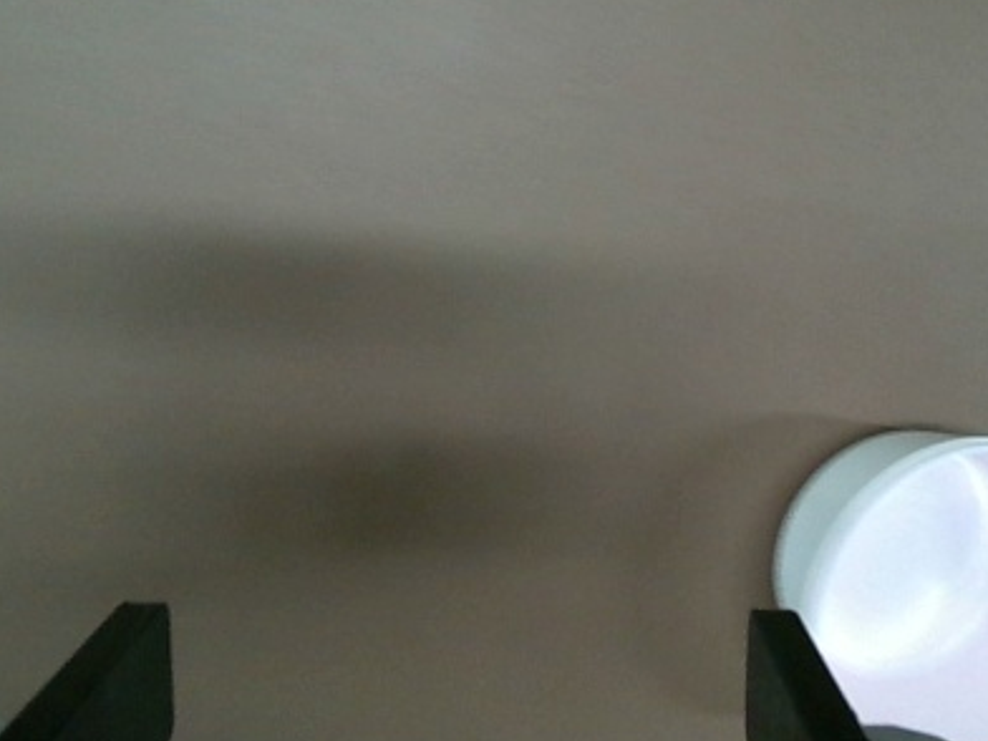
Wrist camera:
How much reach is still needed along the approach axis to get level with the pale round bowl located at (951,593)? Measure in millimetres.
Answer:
205 millimeters
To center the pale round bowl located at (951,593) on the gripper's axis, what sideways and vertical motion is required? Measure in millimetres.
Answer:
175 millimeters right, 86 millimeters down
